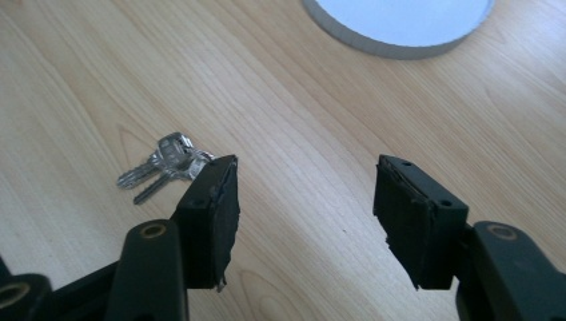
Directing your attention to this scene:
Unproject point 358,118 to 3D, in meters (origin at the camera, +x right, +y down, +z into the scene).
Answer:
(0.056, -0.031, 0.216)

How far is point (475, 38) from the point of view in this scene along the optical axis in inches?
9.53

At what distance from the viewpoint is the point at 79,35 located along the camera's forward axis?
0.23 m

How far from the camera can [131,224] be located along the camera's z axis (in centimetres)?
18.6

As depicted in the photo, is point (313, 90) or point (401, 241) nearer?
point (401, 241)

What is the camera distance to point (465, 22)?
23.2 cm

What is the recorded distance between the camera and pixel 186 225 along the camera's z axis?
7.0 cm

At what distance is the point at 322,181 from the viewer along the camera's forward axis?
201mm

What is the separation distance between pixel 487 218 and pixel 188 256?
210 mm

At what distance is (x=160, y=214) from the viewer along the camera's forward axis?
0.19 meters

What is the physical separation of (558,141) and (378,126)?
0.14 metres

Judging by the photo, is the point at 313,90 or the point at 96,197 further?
the point at 313,90

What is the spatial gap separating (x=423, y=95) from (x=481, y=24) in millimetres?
92

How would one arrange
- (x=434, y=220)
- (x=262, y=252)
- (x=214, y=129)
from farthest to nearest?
(x=214, y=129), (x=262, y=252), (x=434, y=220)

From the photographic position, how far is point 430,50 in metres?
0.23

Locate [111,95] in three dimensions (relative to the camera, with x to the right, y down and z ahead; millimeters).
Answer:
(-125, -47, 211)

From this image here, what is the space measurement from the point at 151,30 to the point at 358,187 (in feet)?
0.66
